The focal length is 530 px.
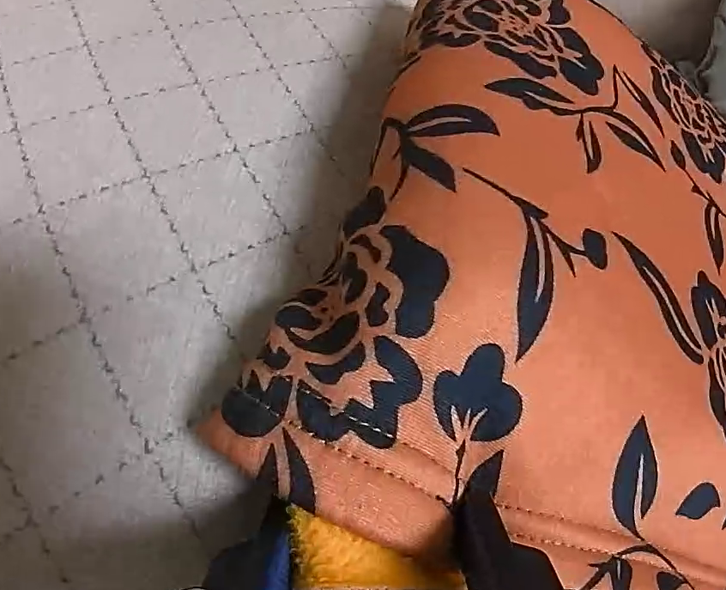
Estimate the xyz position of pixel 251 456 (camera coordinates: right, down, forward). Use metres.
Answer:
(-0.023, 0.033, 0.105)

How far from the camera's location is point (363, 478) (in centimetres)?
9.7

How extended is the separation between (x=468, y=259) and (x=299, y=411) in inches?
1.92

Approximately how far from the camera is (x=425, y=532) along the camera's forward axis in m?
0.096

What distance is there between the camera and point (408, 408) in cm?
9.9

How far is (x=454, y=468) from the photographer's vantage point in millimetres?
100

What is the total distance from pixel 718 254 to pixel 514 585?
14.4 centimetres

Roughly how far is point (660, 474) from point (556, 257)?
6.3cm

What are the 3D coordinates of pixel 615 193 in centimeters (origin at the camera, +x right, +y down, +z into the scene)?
(7.1, -3.1, 13.7)

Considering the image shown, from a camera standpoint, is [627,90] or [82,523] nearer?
[82,523]

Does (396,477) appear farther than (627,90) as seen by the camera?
No

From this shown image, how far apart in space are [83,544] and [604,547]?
11.9 centimetres

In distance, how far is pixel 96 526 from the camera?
0.096 meters

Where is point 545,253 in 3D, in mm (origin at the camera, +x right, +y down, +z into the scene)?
(42, -11, 118)

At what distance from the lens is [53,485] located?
9.7 cm

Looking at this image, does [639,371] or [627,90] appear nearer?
[639,371]

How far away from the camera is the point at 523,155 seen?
0.134m

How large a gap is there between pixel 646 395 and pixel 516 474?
4.4 centimetres

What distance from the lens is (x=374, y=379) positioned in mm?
102

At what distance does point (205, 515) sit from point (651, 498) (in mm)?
110

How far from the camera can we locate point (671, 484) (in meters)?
0.117
